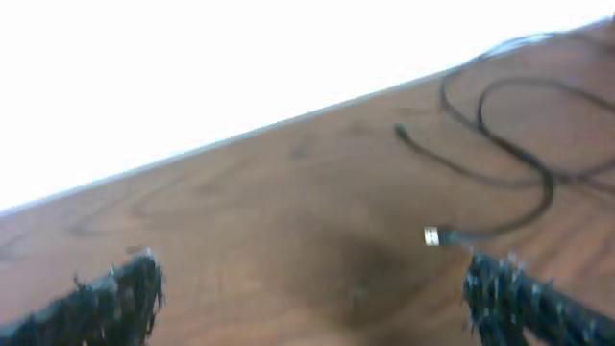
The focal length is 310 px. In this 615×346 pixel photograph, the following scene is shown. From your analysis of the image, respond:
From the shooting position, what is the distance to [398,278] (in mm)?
291

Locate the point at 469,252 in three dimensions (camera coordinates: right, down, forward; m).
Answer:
(0.156, 0.076, 0.292)

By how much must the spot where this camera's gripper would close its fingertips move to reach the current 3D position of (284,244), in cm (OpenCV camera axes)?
(-2.2, 4.6, 25.0)

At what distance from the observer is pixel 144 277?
0.294ft

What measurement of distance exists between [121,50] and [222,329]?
0.36 m

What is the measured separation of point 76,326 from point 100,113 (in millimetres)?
464

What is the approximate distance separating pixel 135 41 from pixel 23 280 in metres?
0.34

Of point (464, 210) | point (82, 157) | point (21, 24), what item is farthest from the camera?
point (82, 157)

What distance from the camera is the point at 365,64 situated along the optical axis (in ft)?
1.57

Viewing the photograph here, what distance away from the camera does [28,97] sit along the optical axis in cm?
41.0

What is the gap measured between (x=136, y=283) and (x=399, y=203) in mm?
304

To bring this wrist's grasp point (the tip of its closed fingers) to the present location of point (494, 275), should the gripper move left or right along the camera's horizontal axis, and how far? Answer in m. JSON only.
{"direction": "right", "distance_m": 0.049}

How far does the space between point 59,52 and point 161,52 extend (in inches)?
4.71

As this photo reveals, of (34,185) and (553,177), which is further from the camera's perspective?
(34,185)

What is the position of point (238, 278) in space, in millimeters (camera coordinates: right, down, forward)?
(-70, 113, 329)

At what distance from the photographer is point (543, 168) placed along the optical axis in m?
0.34

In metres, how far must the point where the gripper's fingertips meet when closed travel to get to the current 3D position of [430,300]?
0.22

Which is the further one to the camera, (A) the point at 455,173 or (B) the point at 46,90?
(B) the point at 46,90

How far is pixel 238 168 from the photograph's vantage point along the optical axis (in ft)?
1.49

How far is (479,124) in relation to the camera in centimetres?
40.6

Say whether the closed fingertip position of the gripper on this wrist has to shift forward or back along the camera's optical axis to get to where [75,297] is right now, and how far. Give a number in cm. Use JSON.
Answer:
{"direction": "back", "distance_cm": 2.4}

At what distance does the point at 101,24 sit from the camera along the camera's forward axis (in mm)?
371

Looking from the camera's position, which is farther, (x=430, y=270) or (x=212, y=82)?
(x=212, y=82)

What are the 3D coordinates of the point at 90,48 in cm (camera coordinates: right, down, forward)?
(-26.7, -15.4, 38.6)

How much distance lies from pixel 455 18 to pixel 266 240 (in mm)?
416

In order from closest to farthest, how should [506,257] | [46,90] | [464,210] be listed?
[506,257] < [464,210] < [46,90]

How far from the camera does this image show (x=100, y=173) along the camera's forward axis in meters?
0.51
